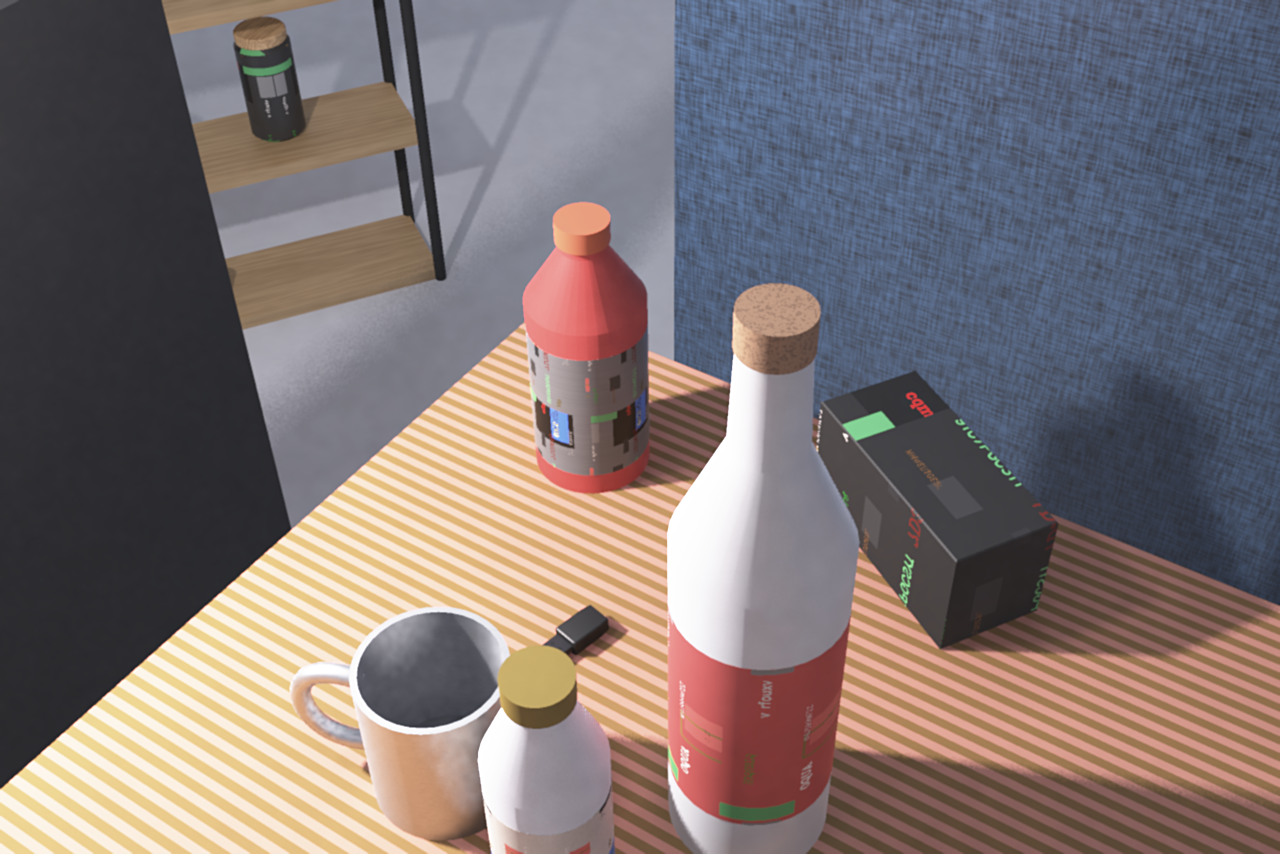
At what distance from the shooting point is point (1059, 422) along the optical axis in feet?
3.500

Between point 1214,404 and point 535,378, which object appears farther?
point 1214,404

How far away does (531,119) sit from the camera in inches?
99.62

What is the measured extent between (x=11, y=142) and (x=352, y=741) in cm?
52.2

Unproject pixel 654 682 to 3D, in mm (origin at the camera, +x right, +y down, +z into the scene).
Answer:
(8, 132, 780)

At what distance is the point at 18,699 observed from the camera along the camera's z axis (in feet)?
3.953

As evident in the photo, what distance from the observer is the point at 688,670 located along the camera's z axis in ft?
2.033

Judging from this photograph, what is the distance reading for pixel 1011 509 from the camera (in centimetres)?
77.2

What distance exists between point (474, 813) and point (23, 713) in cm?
66.4

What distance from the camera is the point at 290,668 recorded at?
0.790 meters

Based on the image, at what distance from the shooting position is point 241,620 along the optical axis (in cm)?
81.4

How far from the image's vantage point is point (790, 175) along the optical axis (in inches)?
42.21

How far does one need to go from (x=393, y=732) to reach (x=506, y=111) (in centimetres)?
201.0

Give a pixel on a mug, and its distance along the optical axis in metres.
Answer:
[420, 691], 0.743 metres

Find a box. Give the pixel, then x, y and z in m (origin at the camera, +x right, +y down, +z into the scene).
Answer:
(935,508), at (0.152, 0.042, 0.773)

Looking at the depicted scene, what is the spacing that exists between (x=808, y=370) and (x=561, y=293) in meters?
0.294

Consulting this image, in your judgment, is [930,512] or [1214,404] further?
[1214,404]

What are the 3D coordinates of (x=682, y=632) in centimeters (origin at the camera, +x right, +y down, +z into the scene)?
(1.7, 8.3, 60.9)

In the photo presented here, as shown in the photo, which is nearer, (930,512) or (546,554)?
(930,512)
